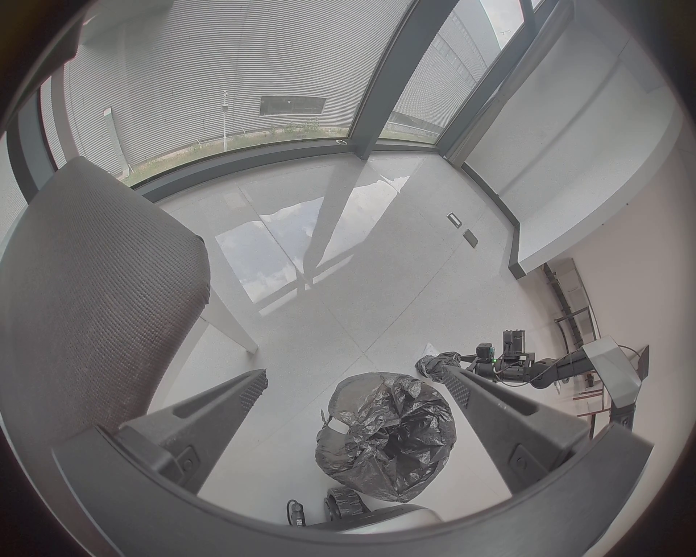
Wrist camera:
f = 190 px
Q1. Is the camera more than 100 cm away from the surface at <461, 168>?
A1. yes

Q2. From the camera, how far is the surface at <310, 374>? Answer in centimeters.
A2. Close to 47.1 cm.

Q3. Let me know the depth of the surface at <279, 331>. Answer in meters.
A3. I'd estimate 0.492 m.

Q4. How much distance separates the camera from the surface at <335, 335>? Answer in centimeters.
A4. The depth is 54.5 cm.

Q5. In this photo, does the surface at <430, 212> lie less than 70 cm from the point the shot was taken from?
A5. no

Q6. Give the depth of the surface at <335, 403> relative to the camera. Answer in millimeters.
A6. Looks like 291 mm.

